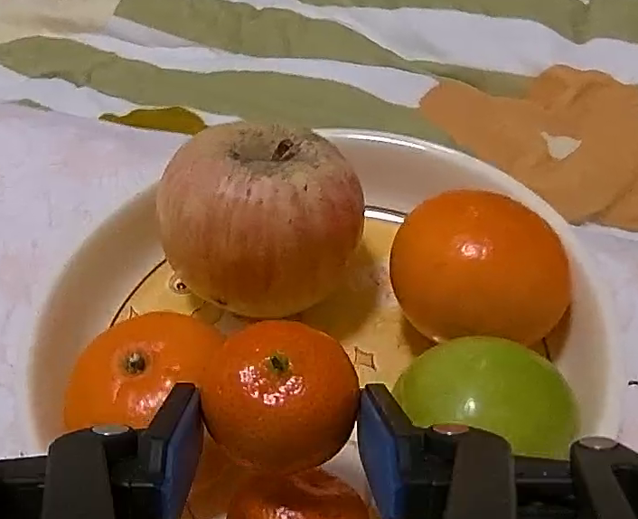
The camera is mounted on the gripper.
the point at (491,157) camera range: 58.0 cm
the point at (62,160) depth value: 33.2 cm
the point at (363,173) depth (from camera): 27.8 cm
